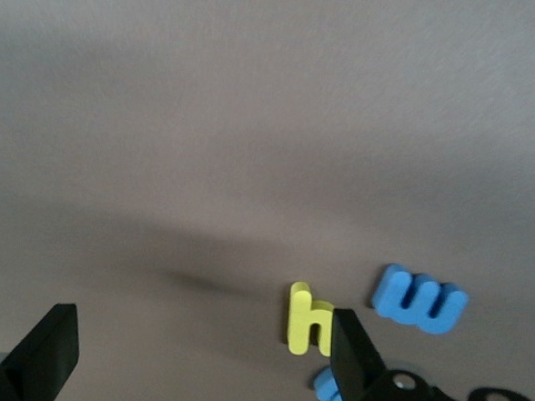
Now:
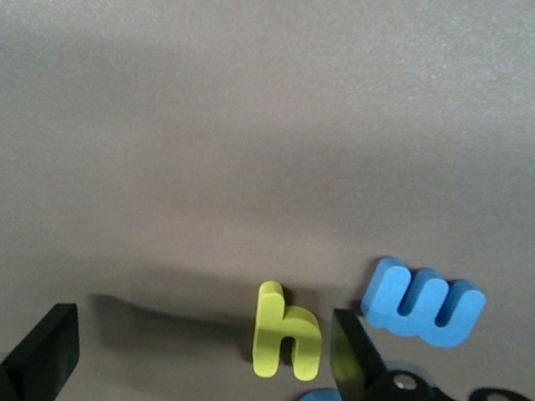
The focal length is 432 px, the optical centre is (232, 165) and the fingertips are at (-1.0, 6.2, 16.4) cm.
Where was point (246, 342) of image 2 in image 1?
[280, 323]
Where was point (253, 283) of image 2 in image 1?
[276, 272]
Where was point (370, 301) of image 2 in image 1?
[378, 298]
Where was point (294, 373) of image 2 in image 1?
[320, 351]
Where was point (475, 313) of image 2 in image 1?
[460, 309]
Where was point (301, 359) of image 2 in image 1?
[325, 339]
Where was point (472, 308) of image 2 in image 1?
[458, 304]
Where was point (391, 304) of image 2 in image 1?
[395, 300]
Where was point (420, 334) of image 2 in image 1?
[417, 323]
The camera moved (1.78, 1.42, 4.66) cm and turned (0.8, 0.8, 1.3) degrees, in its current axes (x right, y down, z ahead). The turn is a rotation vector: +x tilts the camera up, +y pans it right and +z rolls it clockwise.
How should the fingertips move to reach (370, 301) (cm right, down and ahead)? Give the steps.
In image 1: (378, 298)
Lens distortion: small
With the camera's turn undone = (378, 298) rotated by (-0.8, -0.8, -1.3) degrees = (375, 301)
Parallax in x = 375 − 370 = 5 px, too small to triangulate
Estimated depth ≈ 14.7 cm
Right of the camera = (x − centre x) × depth ÷ focal length = (370 − 232) × 14.7 ÷ 432 = 4.7 cm
Down from the camera = (y − centre y) × depth ÷ focal length = (301 − 165) × 14.7 ÷ 432 = 4.6 cm
Offset = (right, down, depth) − fingertips = (4.7, 4.6, 14.7) − (-1.0, 6.2, 16.4) = (5.7, -1.6, -1.7) cm
Would closing now pinch that exact spot? no
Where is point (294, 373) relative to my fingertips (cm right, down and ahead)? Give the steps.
In image 1: (320, 351)
Lens distortion: small
With the camera's turn undone = (320, 351) rotated by (-0.8, -0.8, -1.3) degrees = (319, 356)
Parallax in x = 319 − 294 = 25 px
Pixels from centre = 319 − 232 = 87 px
Depth = (focal length × move right − pixels from centre × move ahead) ÷ parallax = (432 × 1.78 − 87 × 4.66) ÷ 25 = (768.96 − 405.42) ÷ 25 = 363.54 ÷ 25 = 14.5 cm
Right of the camera = (x − centre x) × depth ÷ focal length = (294 − 232) × 14.5 ÷ 432 = 2.1 cm
Down from the camera = (y − centre y) × depth ÷ focal length = (373 − 165) × 14.5 ÷ 432 = 7.0 cm
Offset = (right, down, depth) − fingertips = (2.1, 7.0, 14.5) − (-1.0, 6.2, 16.4) = (3.1, 0.8, -1.9) cm
Would closing now pinch that exact spot? maybe
